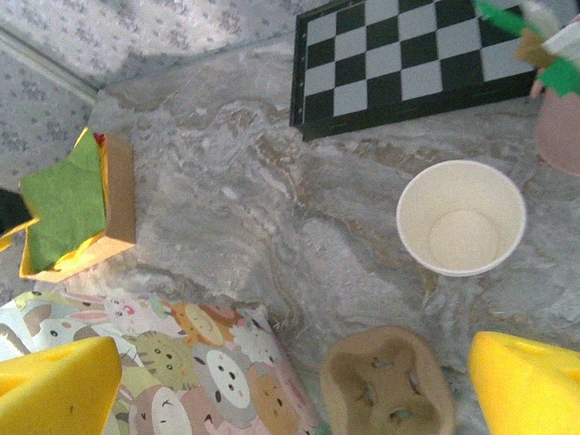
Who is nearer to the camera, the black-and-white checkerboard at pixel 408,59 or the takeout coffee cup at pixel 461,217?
the takeout coffee cup
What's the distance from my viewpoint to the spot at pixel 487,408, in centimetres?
8.8 centimetres
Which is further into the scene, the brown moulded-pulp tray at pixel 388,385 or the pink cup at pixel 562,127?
the brown moulded-pulp tray
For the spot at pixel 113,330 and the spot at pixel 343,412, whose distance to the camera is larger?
the spot at pixel 343,412
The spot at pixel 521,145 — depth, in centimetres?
35.1 centimetres
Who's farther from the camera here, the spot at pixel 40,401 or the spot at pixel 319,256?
the spot at pixel 319,256
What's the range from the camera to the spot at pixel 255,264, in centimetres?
45.9 centimetres
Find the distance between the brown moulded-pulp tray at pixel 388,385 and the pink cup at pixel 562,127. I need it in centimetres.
27.2 centimetres
